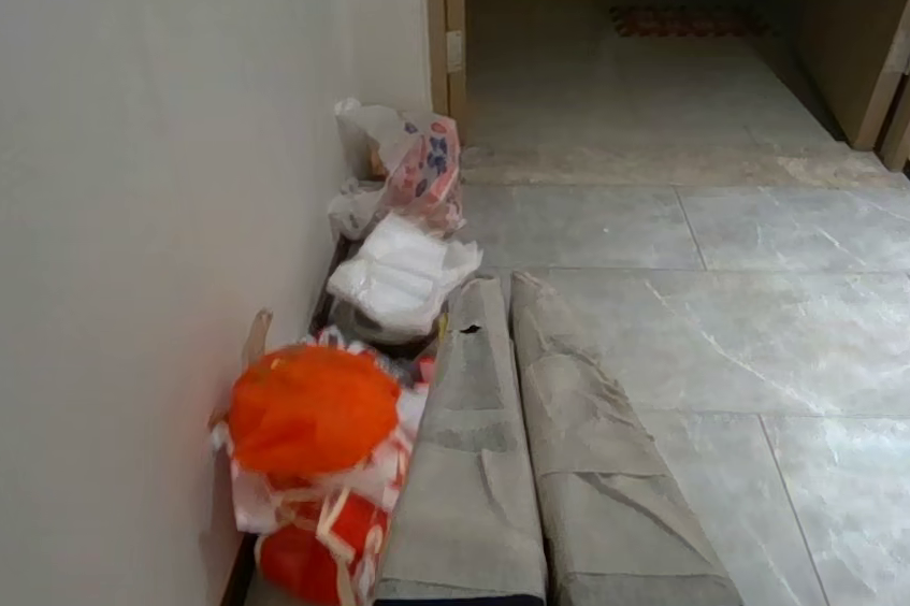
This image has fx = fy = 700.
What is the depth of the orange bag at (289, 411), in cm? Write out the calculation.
True size ≈ 19.1 cm
Opposite edges: (227, 415), (396, 406)
Size in pixels = √((396 - 227)² + (415 - 406)²) = 169 px
Depth = focal length · true size / size in pixels = 700 · 19.1 / 169 = 79.1 cm
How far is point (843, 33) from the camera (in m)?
1.973
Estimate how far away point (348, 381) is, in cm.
79.9
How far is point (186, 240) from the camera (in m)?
0.744
